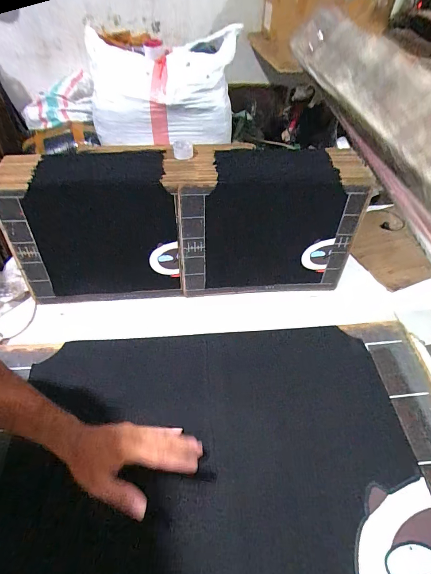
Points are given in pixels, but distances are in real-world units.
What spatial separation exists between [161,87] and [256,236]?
742 mm

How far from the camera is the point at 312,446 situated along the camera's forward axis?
19.53 inches

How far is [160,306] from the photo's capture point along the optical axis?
65.67 inches

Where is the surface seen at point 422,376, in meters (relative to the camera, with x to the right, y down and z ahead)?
(0.368, 0.160, 0.572)

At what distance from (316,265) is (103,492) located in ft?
4.651

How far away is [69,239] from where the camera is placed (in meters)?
1.536

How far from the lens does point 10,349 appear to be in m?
0.565

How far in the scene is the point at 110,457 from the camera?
0.411m

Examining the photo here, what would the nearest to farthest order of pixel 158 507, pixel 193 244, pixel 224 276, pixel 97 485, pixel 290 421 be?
pixel 97 485
pixel 158 507
pixel 290 421
pixel 193 244
pixel 224 276

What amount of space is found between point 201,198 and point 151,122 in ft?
1.314

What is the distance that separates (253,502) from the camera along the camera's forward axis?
464 mm

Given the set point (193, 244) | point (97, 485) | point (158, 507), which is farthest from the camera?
point (193, 244)

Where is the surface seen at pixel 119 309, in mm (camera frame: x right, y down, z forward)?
(-490, 116, 1643)

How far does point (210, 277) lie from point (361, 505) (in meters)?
1.231

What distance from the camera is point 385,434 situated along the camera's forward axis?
50.8 cm

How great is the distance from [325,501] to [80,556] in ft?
1.121

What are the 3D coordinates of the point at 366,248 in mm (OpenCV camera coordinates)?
(904, -230, 1929)

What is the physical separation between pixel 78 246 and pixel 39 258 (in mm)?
183

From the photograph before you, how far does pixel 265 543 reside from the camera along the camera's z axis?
1.445ft

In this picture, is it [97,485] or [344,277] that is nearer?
[97,485]

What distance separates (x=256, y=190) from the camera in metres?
1.290

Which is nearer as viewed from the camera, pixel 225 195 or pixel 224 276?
pixel 225 195

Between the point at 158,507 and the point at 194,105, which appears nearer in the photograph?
the point at 158,507
